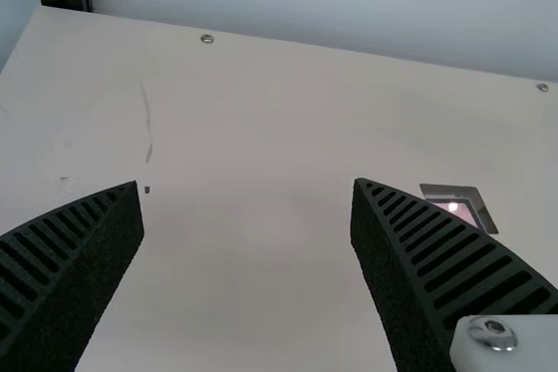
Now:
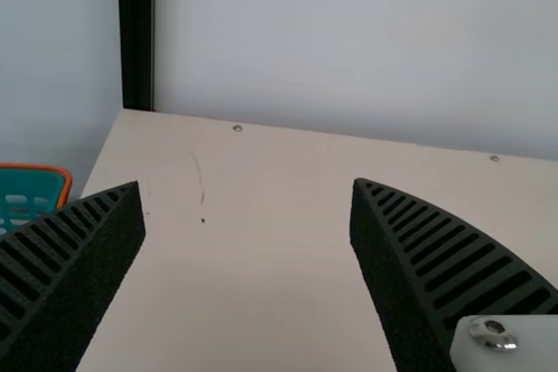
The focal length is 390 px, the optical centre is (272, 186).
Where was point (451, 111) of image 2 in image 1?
[496, 19]
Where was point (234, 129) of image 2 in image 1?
[202, 40]
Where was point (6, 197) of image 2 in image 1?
out of view
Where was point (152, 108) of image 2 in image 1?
[86, 4]
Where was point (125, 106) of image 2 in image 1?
[43, 1]
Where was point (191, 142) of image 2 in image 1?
[139, 60]
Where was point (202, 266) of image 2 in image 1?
[142, 268]
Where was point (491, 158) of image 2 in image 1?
[539, 86]
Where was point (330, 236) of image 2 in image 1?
[330, 210]
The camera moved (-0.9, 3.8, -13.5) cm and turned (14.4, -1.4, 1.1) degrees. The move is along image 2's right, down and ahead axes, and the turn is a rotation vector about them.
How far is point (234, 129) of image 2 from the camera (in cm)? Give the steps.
Match in image 1: (202, 40)
Lens distortion: small
With the camera's turn undone = (202, 40) rotated by (-14.4, 1.4, -1.1) degrees = (214, 146)
Parallax in x = 214 - 234 = -20 px
Pixels from centre = 214 - 272 = -58 px
Depth = (focal length · move right - pixels from centre · move ahead) / parallax = (390 · (-0.9) - (-58) · (-13.5)) / (-20) = (-351 - 783) / (-20) = -1134 / (-20) = 56.7 cm
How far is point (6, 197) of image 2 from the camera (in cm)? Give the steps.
Match in image 1: out of view, so can't triangulate
Depth ≈ 51.1 cm
